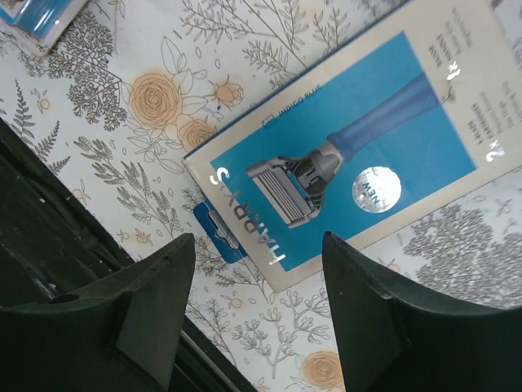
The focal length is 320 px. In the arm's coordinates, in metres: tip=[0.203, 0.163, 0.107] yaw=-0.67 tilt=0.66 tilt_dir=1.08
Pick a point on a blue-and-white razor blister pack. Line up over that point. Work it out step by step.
Blue-and-white razor blister pack: at (37, 22)
Where the gripper would land: (272, 208)
Error right in the picture ≈ -0.162 m
Error up in the picture ≈ 0.121 m
Picture right, in the arm's axes = (cos(yaw), sin(yaw)) = (cos(-0.67), sin(-0.67)) = (0.784, -0.621)
Picture up, in the arm's axes = (-sin(yaw), cos(yaw)) = (0.621, 0.784)
Move = error right × picture right + error up × picture up = -0.162 × (0.784, -0.621) + 0.121 × (0.621, 0.784) = (-0.052, 0.195) m
Target = tip + move = (0.203, 0.163) + (-0.052, 0.195) = (0.151, 0.358) m
Length of the move = √((-0.052)² + 0.195²) = 0.202 m
Lined up before the move (within 0.02 m)? 0.202 ≥ 0.02, so no
